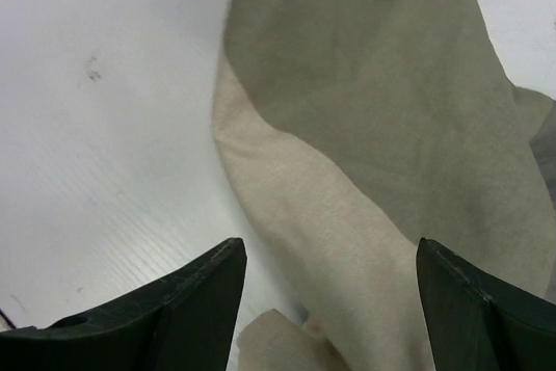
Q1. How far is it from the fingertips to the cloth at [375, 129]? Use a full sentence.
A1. Measured from the fingertips, the cloth at [375, 129] is 14.5 cm away.

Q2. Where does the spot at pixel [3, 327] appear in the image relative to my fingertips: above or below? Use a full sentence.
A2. The spot at pixel [3, 327] appears below the fingertips in the image.

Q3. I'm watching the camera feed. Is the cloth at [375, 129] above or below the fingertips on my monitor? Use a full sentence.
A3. The cloth at [375, 129] appears above the fingertips in the picture.

